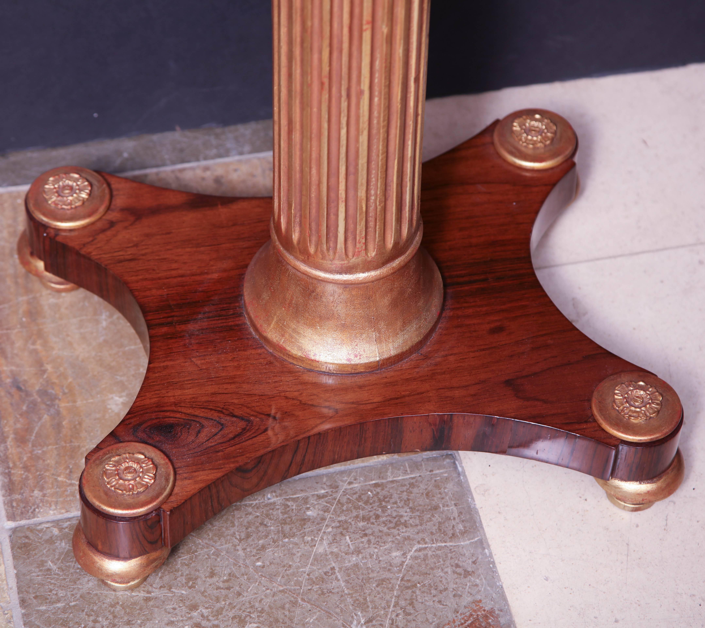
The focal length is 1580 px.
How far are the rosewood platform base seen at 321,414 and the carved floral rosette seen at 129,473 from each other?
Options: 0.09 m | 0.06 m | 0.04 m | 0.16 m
0.16 m
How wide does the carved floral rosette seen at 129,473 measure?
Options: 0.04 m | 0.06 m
0.04 m
